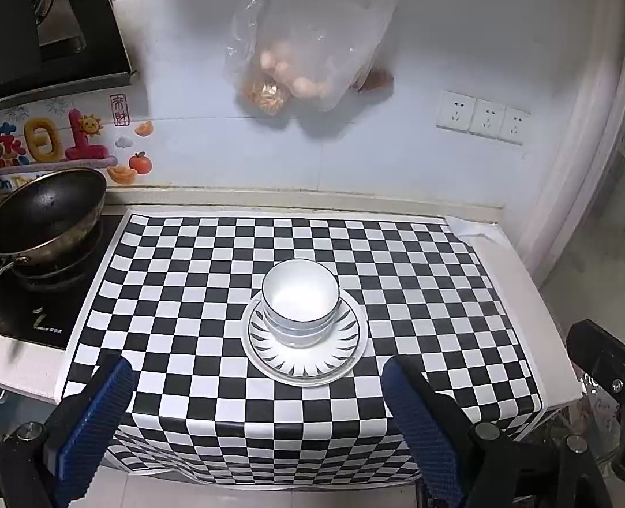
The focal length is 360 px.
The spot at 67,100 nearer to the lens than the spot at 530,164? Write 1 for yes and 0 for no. 1
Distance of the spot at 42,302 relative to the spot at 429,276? 0.80 m.
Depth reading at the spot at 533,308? 0.69 m.
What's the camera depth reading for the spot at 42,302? 0.54 m.
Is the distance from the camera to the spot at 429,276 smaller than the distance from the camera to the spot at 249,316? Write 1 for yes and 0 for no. 0
